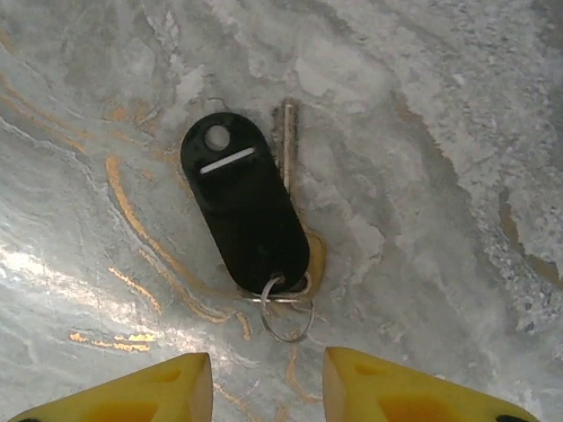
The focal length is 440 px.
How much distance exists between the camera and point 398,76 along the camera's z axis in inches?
4.40

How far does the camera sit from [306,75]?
0.109 m

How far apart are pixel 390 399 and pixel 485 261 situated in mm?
68

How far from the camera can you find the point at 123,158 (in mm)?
109

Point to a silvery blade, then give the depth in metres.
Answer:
(289,148), 0.113 metres

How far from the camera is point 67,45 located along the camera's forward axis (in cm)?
10.2

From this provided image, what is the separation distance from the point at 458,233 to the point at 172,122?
8.2 centimetres

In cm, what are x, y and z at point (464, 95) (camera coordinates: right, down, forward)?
(4.7, -3.0, 11.5)

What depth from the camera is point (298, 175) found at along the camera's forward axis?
11.5 centimetres

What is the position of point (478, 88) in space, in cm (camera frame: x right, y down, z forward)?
(5.1, -3.2, 11.5)

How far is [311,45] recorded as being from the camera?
0.108 metres

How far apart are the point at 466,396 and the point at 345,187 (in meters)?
0.059

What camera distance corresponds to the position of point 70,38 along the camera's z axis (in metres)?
0.102

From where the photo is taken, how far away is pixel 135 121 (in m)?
0.107
